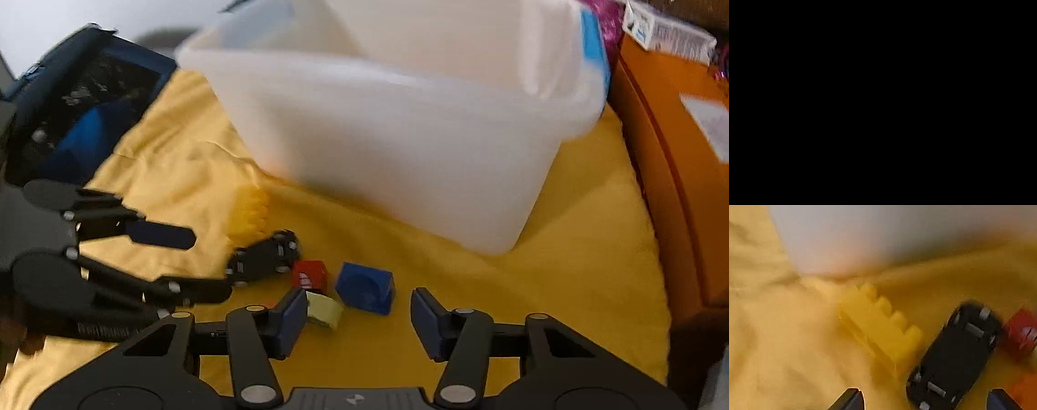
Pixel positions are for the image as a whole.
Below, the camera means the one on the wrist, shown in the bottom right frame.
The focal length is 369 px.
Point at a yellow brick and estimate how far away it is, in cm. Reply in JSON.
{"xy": [882, 329], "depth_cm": 19.0}
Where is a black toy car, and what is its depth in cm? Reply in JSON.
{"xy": [956, 359], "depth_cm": 19.1}
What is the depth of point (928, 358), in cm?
19.3
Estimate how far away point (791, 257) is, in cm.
21.1
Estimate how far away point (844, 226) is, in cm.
19.7
